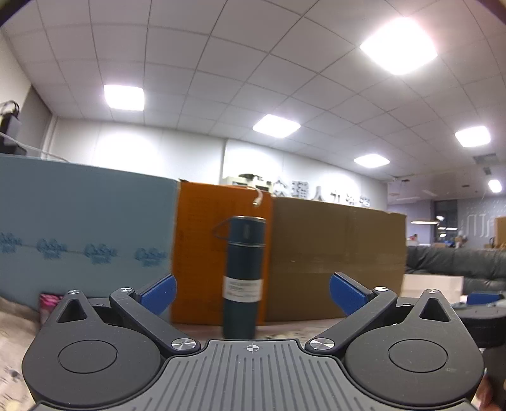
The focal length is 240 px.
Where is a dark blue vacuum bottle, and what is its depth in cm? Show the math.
Pixel: (243, 275)
Endpoints: (224, 277), (261, 279)
Apparent size = √((261 − 224)² + (279 − 277)²) = 37 px
Real size ≈ 6.3 cm
Distance = focal length × real size / apparent size = 240 × 6.3 / 37 = 40.9 cm
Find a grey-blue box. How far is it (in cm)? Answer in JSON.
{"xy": [82, 234], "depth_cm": 28.8}
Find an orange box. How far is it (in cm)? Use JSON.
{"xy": [202, 253], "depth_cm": 44.1}
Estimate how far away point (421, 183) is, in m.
4.830
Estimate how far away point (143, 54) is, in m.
1.845
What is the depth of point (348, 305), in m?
0.110
